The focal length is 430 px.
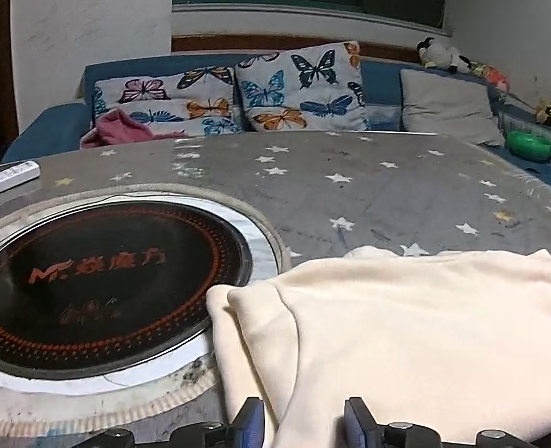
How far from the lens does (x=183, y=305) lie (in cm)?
26.6

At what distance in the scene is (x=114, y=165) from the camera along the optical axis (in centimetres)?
51.0

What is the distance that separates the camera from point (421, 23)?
2846mm

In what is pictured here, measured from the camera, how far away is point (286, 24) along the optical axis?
238.4cm

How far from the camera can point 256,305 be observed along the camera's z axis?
0.225m

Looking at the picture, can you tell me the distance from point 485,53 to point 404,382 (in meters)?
3.014

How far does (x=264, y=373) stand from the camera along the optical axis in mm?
186

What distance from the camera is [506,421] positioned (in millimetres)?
151

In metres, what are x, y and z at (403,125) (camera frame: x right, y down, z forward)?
(0.660, -0.541, 2.145)

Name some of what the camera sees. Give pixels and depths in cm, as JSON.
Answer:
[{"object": "cream garment", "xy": [421, 338], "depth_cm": 19.9}, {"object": "black induction cooktop", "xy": [105, 292], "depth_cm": 27.5}, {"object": "star-patterned table", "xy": [359, 190], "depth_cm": 44.8}]

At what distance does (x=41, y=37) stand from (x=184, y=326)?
1.965m

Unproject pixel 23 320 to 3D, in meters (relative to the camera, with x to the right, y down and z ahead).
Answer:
(-0.171, 0.056, 0.245)

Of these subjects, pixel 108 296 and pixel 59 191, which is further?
pixel 59 191

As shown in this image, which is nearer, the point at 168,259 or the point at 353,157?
the point at 168,259

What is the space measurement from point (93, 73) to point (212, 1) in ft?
3.632

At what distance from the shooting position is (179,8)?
218.5 cm

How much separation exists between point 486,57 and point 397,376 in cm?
299.0

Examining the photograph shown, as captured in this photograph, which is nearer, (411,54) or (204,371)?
(204,371)
